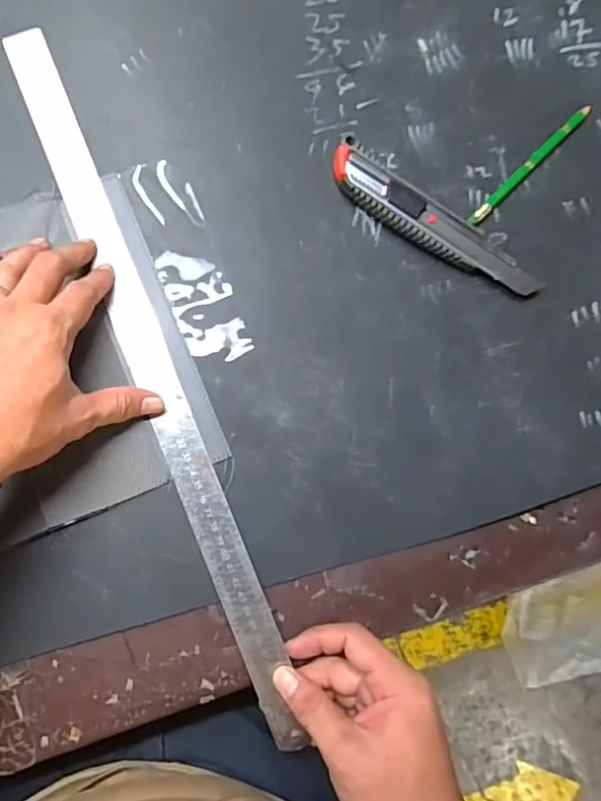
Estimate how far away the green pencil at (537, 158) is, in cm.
42.2
